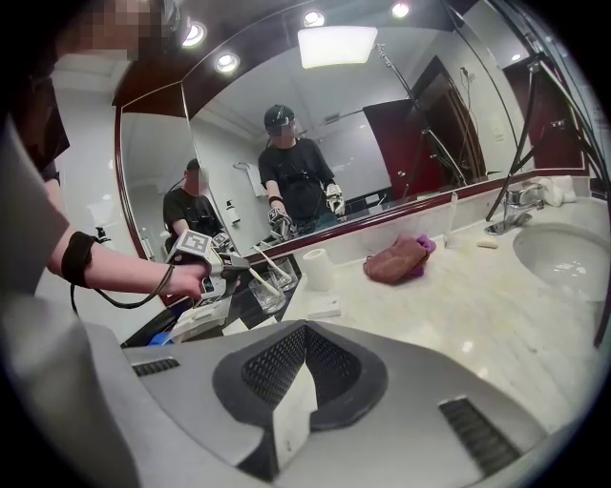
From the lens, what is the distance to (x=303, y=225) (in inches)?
43.45

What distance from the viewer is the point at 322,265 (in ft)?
1.196

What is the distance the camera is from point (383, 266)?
1.089ft

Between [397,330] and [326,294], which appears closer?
[397,330]

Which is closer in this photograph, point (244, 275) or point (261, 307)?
point (261, 307)

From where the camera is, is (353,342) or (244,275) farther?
(244,275)

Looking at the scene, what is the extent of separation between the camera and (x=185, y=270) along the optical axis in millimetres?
232

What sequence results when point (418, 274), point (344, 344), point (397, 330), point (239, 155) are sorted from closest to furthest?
1. point (344, 344)
2. point (397, 330)
3. point (418, 274)
4. point (239, 155)

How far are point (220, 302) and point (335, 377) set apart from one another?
1.700ft

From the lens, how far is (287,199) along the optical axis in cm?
101.5

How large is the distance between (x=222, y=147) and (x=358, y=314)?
5.043 feet

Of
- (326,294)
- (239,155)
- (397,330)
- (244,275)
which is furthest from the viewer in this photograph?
(239,155)

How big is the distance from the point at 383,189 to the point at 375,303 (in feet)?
8.132

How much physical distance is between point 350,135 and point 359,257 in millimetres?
2364

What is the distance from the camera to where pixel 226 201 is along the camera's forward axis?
0.951m

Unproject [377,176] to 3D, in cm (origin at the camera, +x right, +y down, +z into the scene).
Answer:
(115.8, -116.1, 208.0)

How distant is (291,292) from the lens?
1.450 feet

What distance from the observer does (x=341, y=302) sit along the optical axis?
12.31 inches

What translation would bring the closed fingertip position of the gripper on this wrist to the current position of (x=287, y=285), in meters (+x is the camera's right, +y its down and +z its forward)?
(-0.056, 0.073, 0.358)

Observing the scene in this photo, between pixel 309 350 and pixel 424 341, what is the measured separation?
0.189m

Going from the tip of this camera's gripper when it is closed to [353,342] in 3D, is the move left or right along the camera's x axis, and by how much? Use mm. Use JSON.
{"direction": "right", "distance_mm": 33}

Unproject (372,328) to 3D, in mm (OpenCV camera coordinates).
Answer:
(114, 140, 216)

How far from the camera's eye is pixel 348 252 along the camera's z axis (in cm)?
45.9

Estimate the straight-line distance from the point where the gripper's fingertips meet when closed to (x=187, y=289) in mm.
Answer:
247

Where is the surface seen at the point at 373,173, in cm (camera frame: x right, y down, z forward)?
(109.1, -120.2, 207.4)

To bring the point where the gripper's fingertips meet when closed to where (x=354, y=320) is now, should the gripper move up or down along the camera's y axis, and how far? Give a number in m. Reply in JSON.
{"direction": "down", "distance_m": 0.087}

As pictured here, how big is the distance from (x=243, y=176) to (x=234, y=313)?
1264mm
